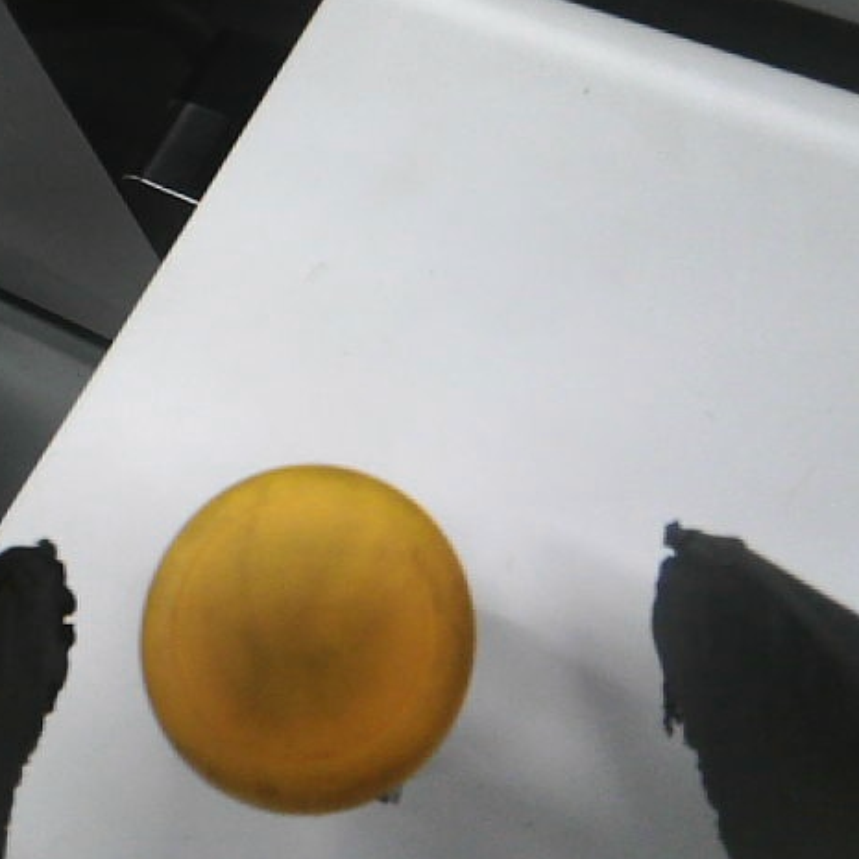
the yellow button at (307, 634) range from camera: 4 inches
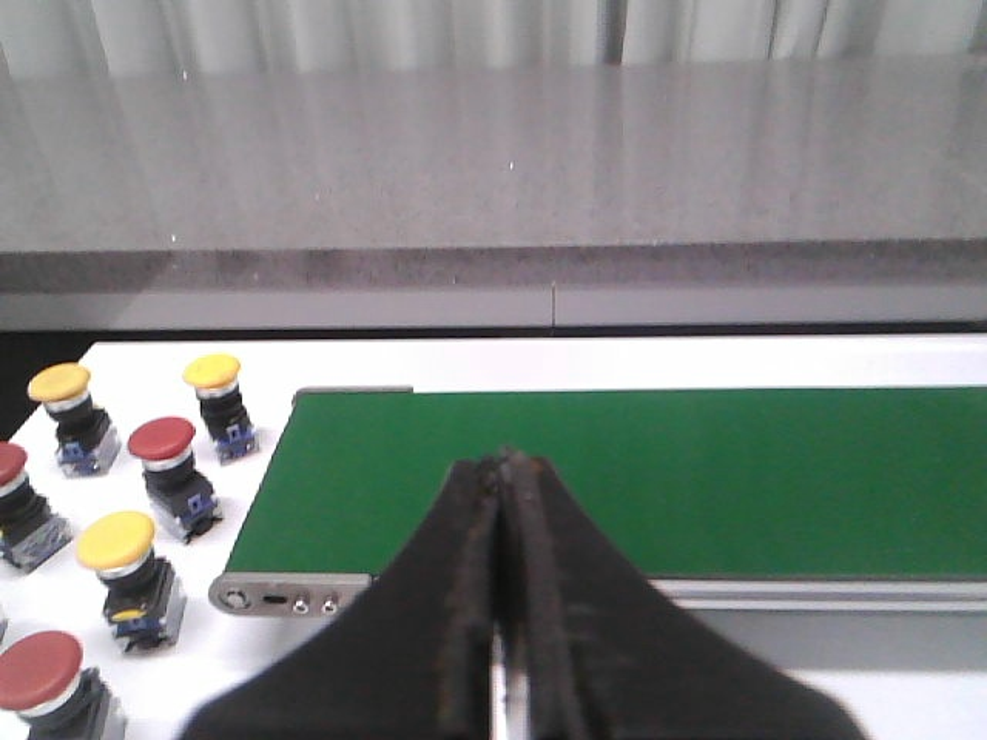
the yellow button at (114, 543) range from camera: 15 inches
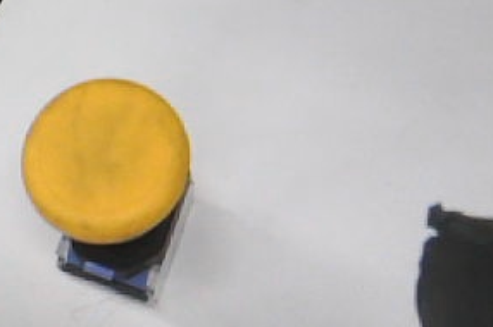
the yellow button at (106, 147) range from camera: 7 inches
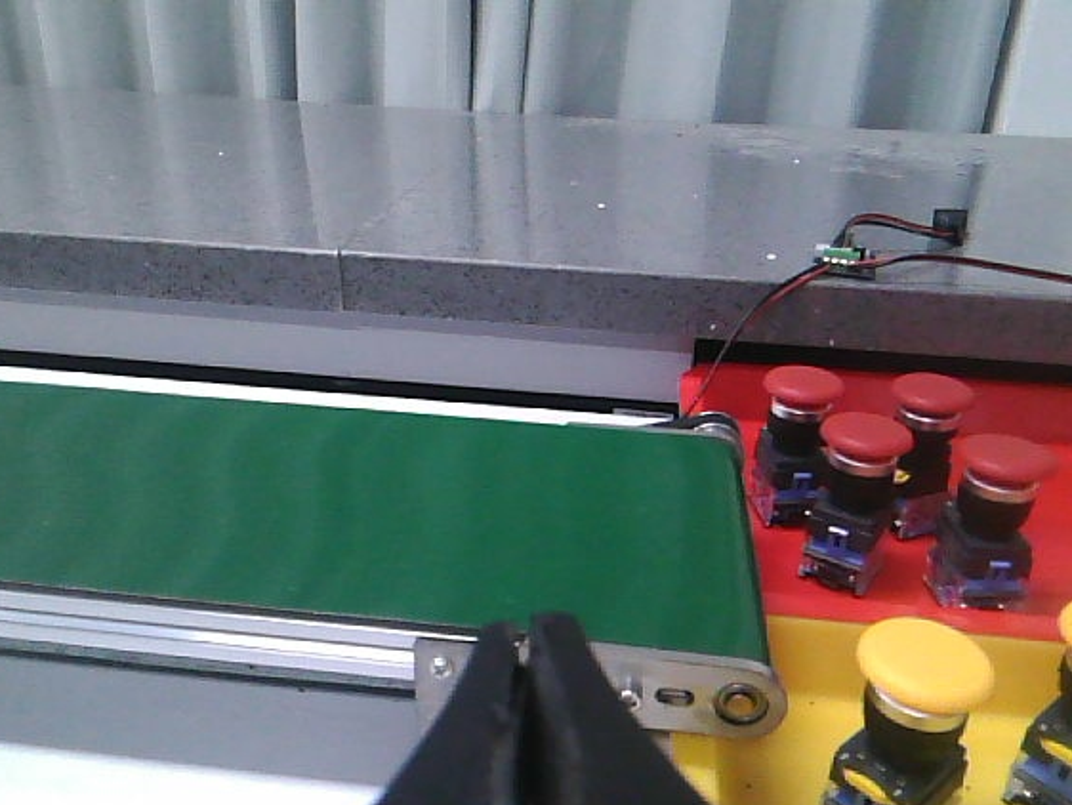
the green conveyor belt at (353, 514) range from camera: 14 inches
